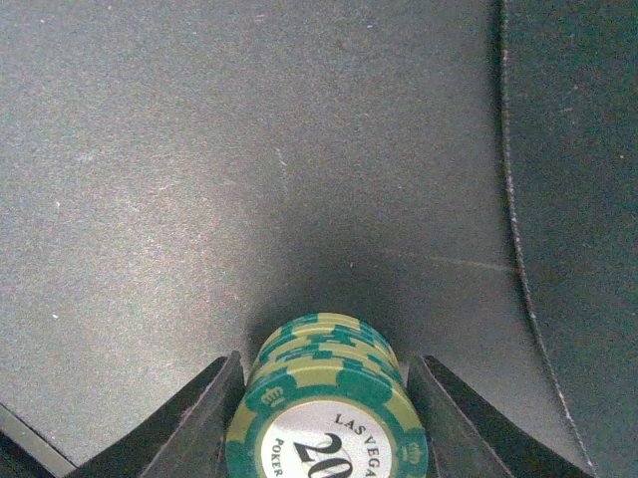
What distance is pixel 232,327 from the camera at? 0.104 metres.
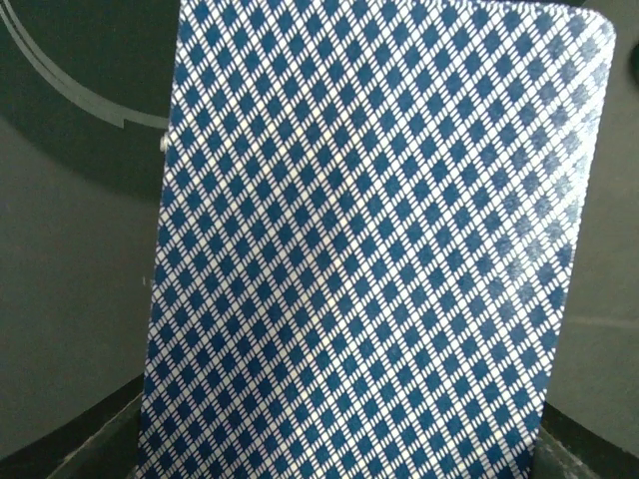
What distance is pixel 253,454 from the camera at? 0.063 metres.
